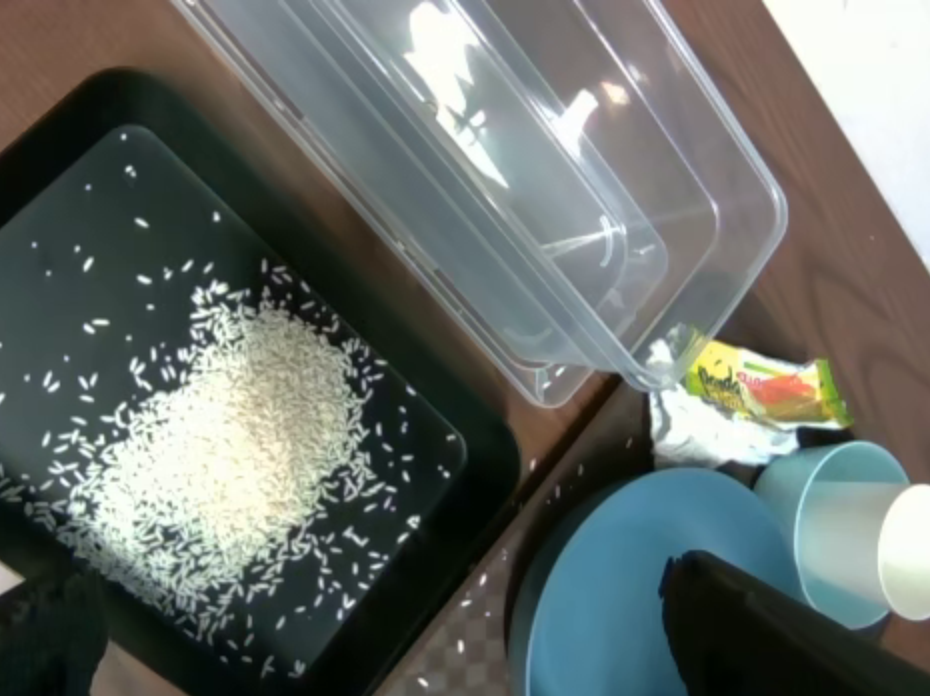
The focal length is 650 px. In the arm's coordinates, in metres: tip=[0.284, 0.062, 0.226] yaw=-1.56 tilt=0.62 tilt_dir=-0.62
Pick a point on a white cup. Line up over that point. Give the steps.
White cup: pixel (879, 537)
Spot straight below the gripper: (190, 445)
Gap right in the picture: about 0.363 m
Gap up in the picture: about -0.054 m
Picture right, in the arm's axes = (cos(yaw), sin(yaw)) = (cos(-1.56), sin(-1.56)) = (0.011, -1.000)
Picture up, in the arm's axes = (-sin(yaw), cos(yaw)) = (1.000, 0.011)
Move = gap right * picture right + gap up * picture up = 0.363 * (0.011, -1.000) + (-0.054) * (1.000, 0.011) = (-0.050, -0.364) m
Goal = tip + move = (0.284, 0.062) + (-0.050, -0.364) = (0.234, -0.302) m
Length of the move = sqrt((-0.050)^2 + (-0.364)^2) = 0.367 m
Already lined up (within 0.02 m)? 0.367 >= 0.02, so no
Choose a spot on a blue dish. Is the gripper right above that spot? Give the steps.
Blue dish: pixel (589, 657)
Spot straight below the gripper: (190, 445)
Gap right in the picture: about 0.235 m
Gap up in the picture: about -0.135 m
Picture right, in the arm's axes = (cos(yaw), sin(yaw)) = (cos(-1.56), sin(-1.56)) = (0.011, -1.000)
Picture up, in the arm's axes = (-sin(yaw), cos(yaw)) = (1.000, 0.011)
Move = gap right * picture right + gap up * picture up = 0.235 * (0.011, -1.000) + (-0.135) * (1.000, 0.011) = (-0.132, -0.236) m
Goal = tip + move = (0.284, 0.062) + (-0.132, -0.236) = (0.152, -0.174) m
Length of the move = sqrt((-0.132)^2 + (-0.236)^2) = 0.270 m
Lined up (within 0.02 m)? 0.270 >= 0.02, so no
